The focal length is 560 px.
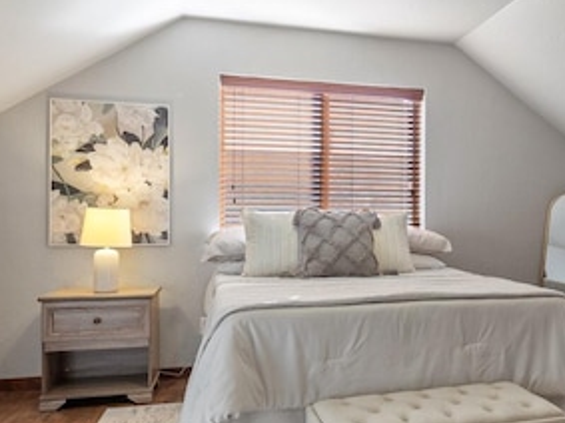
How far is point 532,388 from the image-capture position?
7.06 ft

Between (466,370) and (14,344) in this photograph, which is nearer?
(466,370)

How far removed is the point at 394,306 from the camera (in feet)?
7.10

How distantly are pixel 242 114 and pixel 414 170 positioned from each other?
51.7 inches

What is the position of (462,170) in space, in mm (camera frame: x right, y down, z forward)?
(1383, -313, 4120)

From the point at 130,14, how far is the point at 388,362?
2491 millimetres

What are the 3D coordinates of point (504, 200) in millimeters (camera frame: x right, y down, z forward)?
(1733, -87, 4136)

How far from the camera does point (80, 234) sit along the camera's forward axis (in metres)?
3.83

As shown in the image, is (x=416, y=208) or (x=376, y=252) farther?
(x=416, y=208)

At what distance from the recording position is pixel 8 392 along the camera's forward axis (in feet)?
12.5

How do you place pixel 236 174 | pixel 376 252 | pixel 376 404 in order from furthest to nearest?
1. pixel 236 174
2. pixel 376 252
3. pixel 376 404

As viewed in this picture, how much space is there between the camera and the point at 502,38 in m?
3.62

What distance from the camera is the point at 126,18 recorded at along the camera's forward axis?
3485 mm

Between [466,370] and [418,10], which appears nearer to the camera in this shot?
[466,370]

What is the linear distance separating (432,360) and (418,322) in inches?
6.2

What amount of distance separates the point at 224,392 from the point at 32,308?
2.28m

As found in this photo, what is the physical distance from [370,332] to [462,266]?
7.40 ft

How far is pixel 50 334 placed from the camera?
3366mm

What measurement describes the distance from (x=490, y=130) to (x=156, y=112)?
2393 millimetres

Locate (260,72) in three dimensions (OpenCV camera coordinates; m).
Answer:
(-0.11, -0.95, 4.01)

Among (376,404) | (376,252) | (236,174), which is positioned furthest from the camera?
(236,174)

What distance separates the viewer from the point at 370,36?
13.3 feet

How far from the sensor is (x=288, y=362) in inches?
81.8
